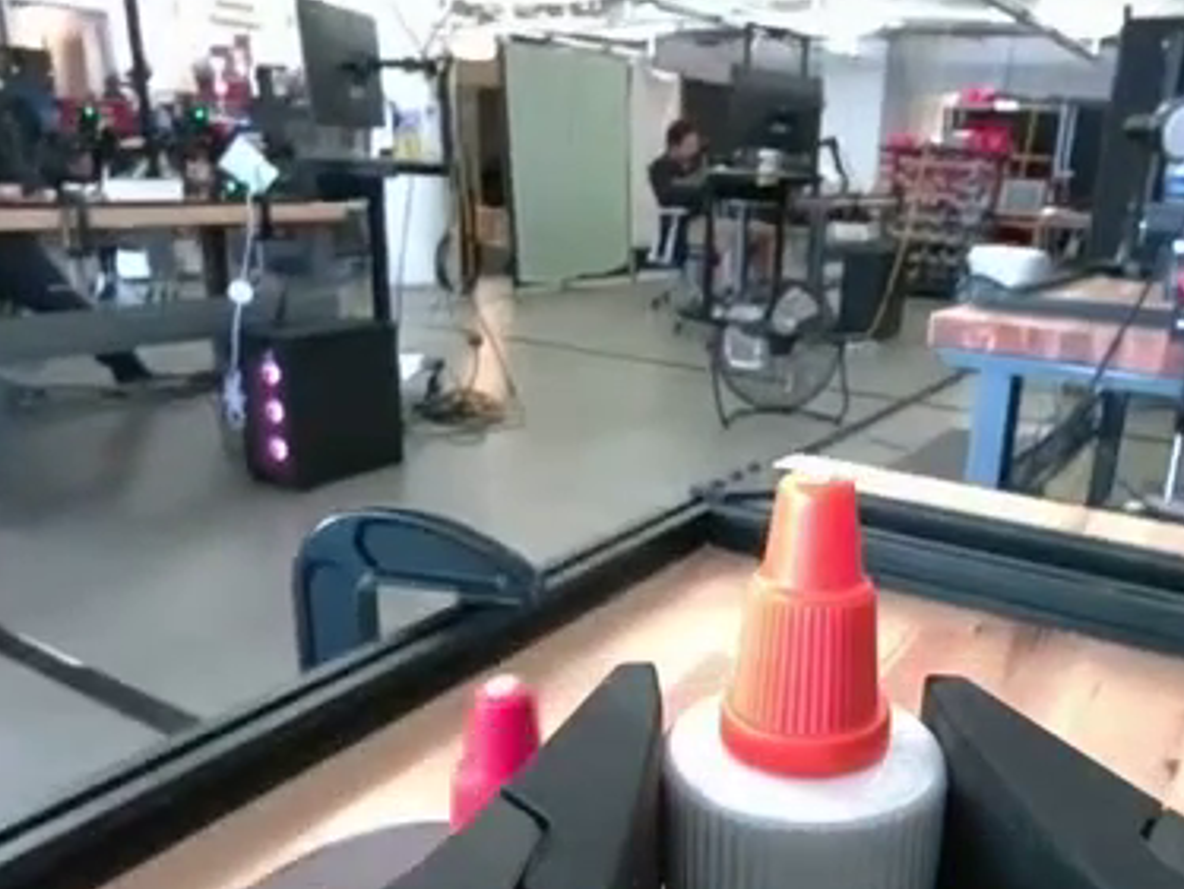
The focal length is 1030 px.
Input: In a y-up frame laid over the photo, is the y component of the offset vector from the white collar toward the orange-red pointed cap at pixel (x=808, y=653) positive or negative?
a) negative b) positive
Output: b
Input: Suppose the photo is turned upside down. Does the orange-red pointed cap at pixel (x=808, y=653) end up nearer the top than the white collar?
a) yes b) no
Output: b
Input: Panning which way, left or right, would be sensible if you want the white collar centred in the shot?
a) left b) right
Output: b
